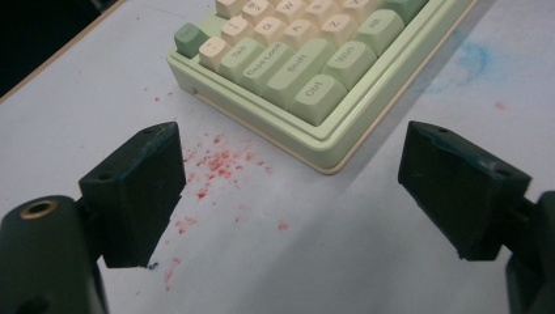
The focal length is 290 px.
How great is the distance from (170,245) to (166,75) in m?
0.150

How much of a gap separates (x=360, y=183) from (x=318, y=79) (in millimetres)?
51

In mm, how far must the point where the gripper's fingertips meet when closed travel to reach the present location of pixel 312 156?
23

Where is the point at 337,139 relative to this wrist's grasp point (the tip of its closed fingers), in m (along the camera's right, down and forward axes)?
(0.020, -0.003, 0.013)

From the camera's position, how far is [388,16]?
0.444ft

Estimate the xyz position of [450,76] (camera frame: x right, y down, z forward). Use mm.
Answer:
(85, -40, 139)

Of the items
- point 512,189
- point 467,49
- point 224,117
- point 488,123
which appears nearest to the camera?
point 512,189

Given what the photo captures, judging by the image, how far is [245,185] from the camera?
14.9 centimetres

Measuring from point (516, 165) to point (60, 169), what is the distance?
281 millimetres

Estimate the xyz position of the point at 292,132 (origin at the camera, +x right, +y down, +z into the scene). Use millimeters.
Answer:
(7, -11, 129)

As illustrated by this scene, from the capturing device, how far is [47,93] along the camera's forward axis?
30.3 centimetres

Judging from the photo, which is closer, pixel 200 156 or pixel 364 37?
pixel 364 37

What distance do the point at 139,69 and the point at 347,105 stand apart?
214mm

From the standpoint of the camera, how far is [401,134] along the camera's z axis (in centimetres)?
13.3

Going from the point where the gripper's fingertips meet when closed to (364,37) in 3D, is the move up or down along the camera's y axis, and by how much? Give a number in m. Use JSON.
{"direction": "up", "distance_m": 0.052}

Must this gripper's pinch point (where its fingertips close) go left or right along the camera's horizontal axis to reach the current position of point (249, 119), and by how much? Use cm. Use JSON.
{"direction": "left", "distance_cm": 2.0}

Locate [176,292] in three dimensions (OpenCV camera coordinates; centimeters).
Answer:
(-4.7, 6.2, 13.0)

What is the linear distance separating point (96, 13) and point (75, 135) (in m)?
1.505

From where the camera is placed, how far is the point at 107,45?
12.42 inches

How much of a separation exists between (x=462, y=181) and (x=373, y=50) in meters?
0.082

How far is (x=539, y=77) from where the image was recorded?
0.404 ft

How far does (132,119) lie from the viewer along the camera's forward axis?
219mm

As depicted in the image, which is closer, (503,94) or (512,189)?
(512,189)

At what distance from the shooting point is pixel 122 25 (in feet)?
1.085

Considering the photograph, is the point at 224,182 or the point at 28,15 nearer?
the point at 224,182

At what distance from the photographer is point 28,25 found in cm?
129.1

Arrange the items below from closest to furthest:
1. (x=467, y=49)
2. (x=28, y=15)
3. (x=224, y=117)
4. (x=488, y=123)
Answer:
(x=488, y=123)
(x=467, y=49)
(x=224, y=117)
(x=28, y=15)
